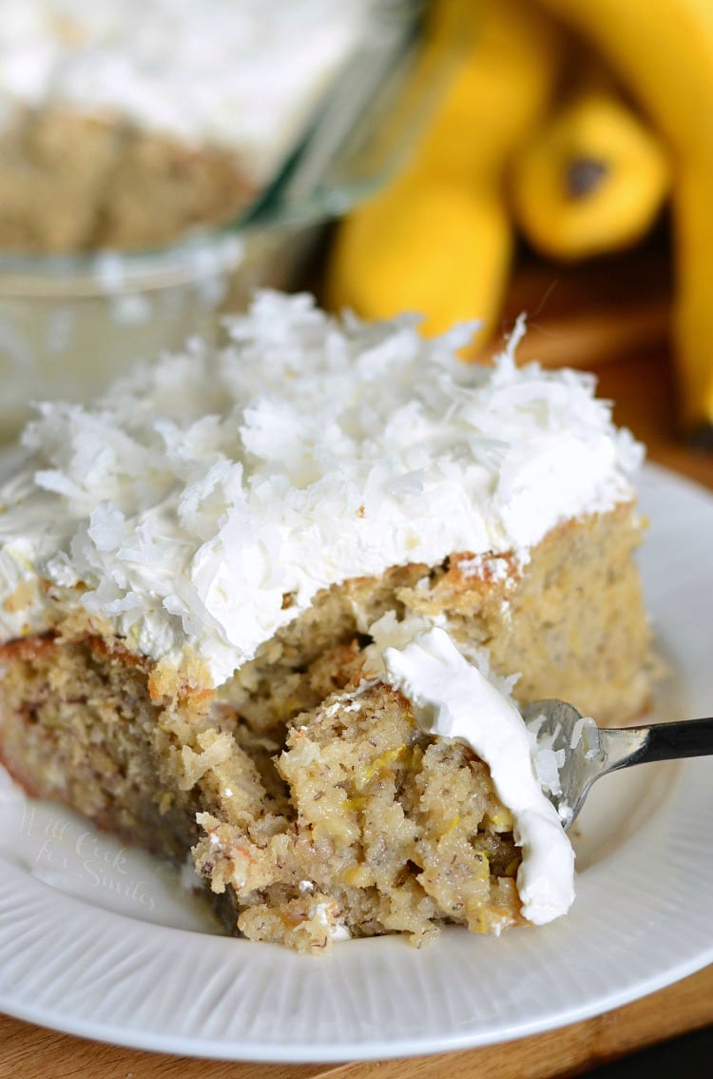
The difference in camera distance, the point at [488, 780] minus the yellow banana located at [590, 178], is -14.3 cm.
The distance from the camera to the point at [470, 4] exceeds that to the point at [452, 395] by 15.7 cm.
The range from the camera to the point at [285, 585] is 27.1 cm.
